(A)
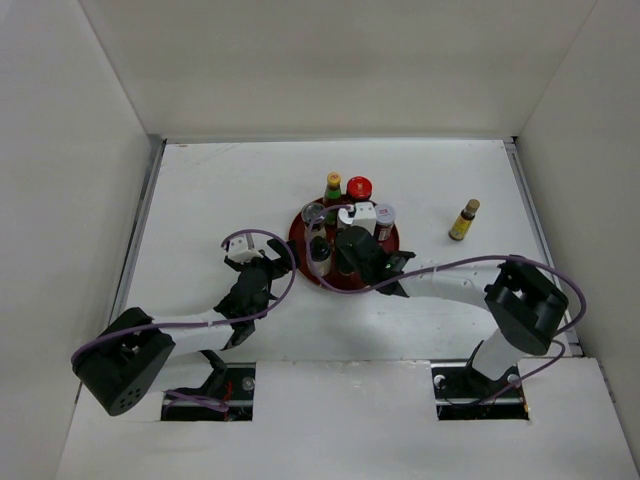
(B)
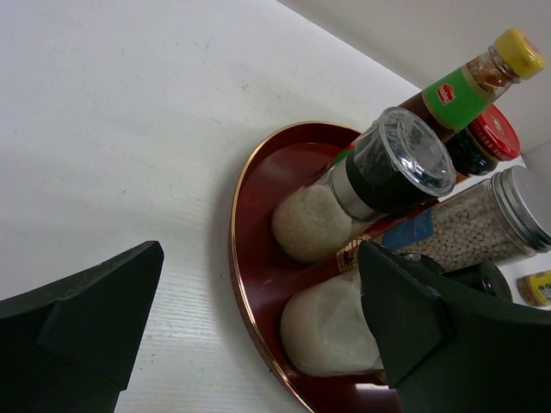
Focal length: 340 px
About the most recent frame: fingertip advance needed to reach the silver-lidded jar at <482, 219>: 52 millimeters.
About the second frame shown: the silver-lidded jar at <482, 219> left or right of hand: Right.
